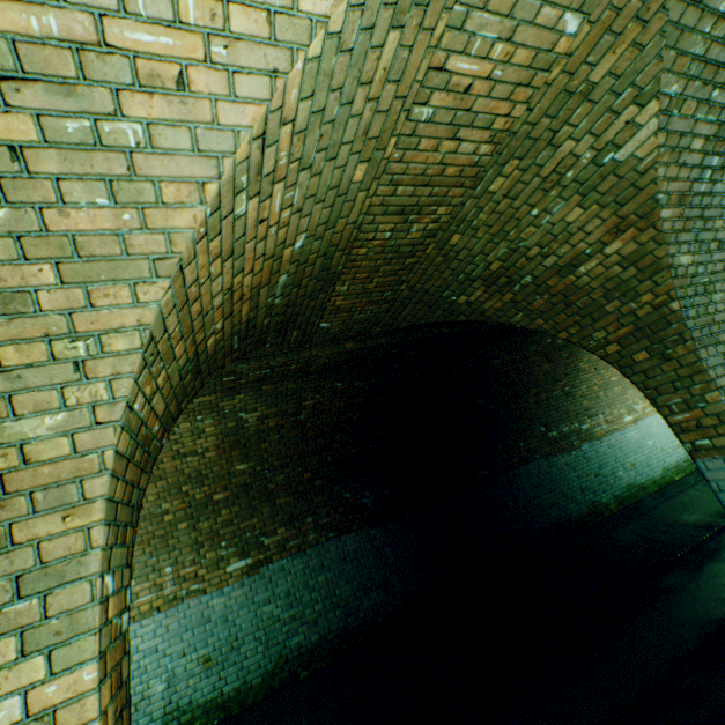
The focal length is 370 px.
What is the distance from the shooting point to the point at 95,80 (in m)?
1.22

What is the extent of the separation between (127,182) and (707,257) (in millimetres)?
4365

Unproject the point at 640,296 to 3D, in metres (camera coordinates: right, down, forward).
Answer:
(2.48, -0.59, 3.30)

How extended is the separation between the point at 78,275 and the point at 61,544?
1.01m

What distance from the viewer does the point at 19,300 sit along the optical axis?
4.40 feet

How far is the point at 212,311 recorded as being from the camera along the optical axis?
2.20 meters

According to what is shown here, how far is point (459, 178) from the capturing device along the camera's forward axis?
2739mm

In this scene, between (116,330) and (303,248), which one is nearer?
(116,330)

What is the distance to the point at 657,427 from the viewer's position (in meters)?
10.1

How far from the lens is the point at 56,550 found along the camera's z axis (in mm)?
1395

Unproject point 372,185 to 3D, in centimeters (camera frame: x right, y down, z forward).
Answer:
(7, -121, 252)

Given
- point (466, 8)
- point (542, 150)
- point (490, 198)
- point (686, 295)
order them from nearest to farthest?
point (466, 8), point (542, 150), point (490, 198), point (686, 295)

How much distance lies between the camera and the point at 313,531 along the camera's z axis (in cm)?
636

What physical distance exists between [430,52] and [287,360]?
344 centimetres

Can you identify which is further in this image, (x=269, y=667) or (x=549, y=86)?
(x=269, y=667)

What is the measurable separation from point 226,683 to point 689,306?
7.25 m

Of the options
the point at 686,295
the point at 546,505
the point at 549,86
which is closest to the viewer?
the point at 549,86

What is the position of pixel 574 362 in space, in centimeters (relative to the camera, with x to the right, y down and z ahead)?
(523, 0, 912)

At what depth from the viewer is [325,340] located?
4.74 meters

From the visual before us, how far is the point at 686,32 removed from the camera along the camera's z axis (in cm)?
205

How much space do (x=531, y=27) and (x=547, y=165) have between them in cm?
103

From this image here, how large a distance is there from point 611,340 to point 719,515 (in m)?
7.51

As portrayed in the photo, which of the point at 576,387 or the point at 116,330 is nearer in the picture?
the point at 116,330
